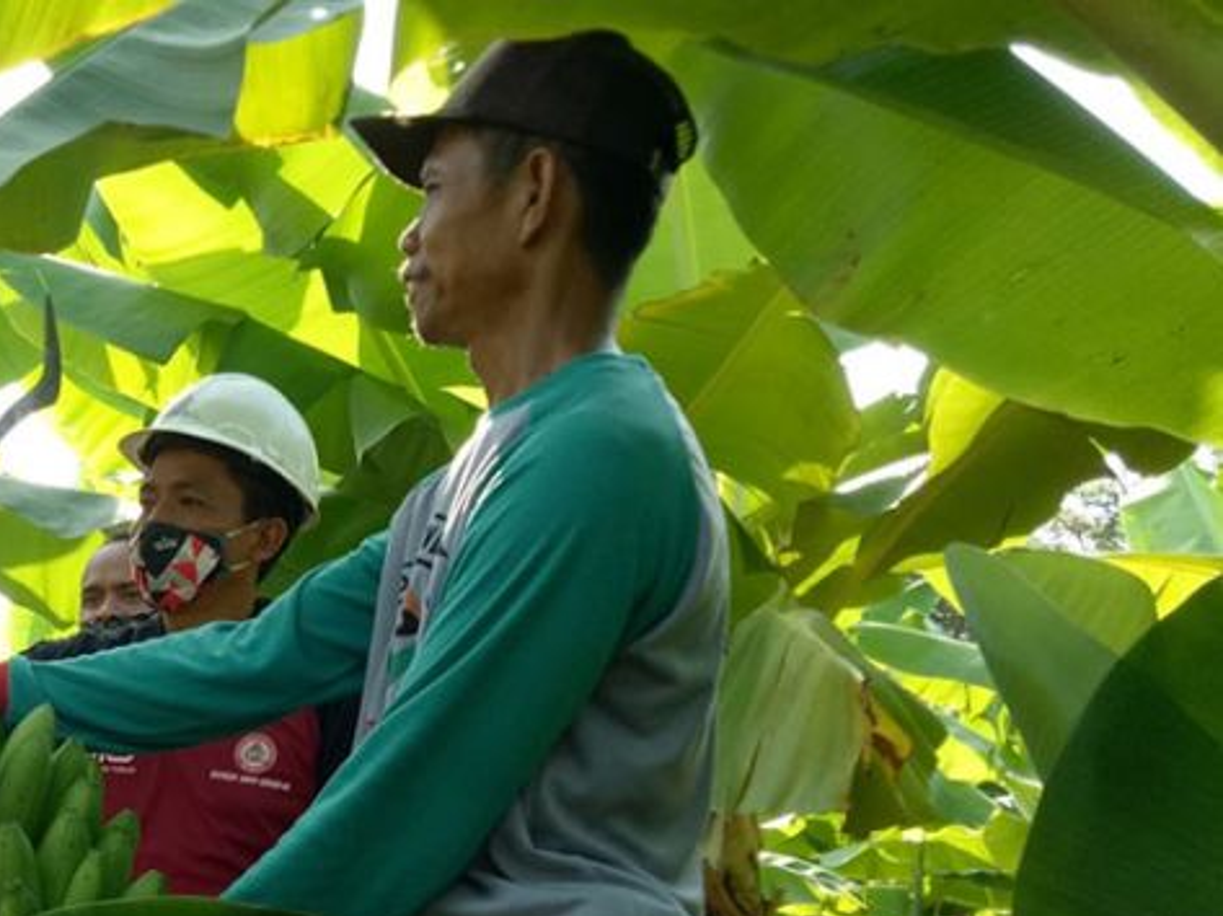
1. how big is the black baseball cap near (554, 104) lengthwise
(Unit: metres) Return JSON.
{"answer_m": 0.30}
2. Let me know the depth of the white hard hat near (241, 428). (Unit: metres) Return JSON.
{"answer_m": 3.75}
